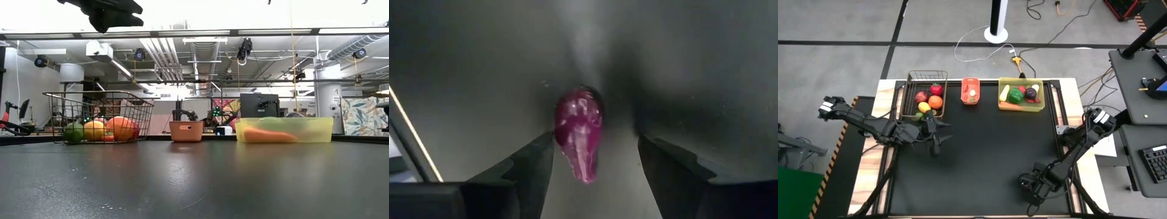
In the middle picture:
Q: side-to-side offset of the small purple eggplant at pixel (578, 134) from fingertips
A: 12 mm to the left.
